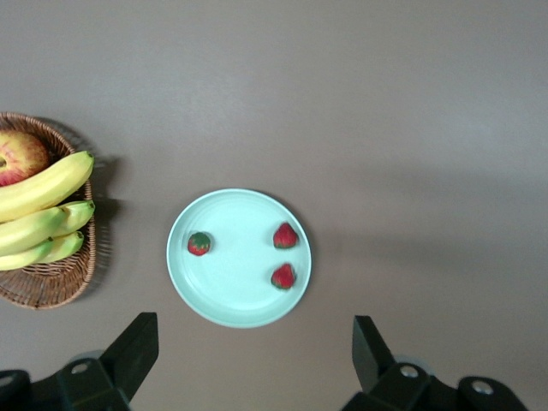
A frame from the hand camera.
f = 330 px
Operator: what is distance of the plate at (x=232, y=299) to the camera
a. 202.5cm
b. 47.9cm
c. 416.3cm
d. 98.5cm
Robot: b. 47.9cm
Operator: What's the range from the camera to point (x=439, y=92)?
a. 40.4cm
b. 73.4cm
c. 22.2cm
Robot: a. 40.4cm
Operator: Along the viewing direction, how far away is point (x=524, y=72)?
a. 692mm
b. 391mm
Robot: b. 391mm
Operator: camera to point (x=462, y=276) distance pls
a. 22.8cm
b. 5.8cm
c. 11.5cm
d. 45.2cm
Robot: d. 45.2cm
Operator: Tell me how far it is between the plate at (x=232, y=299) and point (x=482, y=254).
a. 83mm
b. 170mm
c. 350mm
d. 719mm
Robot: c. 350mm
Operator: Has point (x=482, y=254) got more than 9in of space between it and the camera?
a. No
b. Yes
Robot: b. Yes
